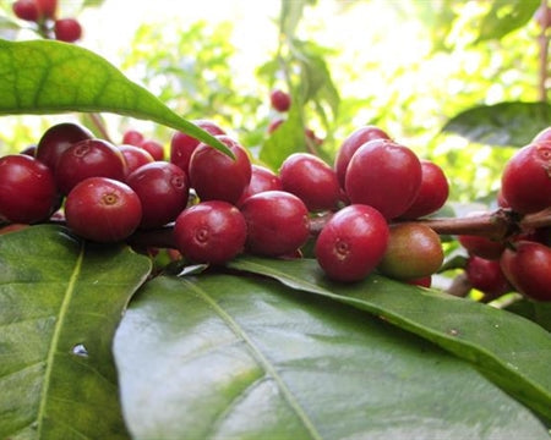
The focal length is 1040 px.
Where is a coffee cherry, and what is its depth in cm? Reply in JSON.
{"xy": [383, 177], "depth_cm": 19.5}
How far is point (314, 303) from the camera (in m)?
0.178
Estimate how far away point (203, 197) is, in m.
0.199
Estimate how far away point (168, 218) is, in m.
0.202
